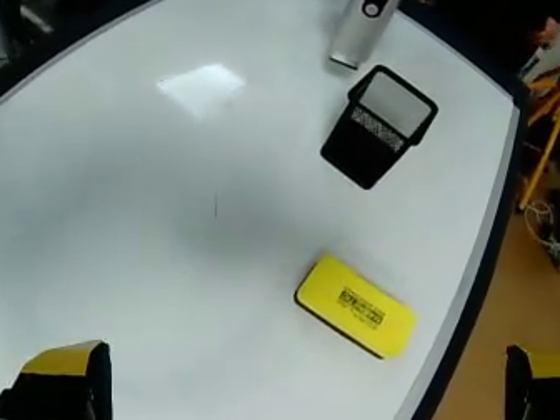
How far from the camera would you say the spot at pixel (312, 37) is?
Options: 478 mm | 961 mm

478 mm

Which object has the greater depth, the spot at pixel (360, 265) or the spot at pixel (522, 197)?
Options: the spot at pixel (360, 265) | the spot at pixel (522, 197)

the spot at pixel (522, 197)

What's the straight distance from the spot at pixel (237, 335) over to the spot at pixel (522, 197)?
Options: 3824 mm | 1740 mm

1740 mm

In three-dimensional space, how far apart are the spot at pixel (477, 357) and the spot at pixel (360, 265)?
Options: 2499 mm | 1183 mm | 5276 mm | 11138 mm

1183 mm

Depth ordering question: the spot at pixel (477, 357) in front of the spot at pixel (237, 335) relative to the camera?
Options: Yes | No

No

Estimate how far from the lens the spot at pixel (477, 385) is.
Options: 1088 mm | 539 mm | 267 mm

1088 mm

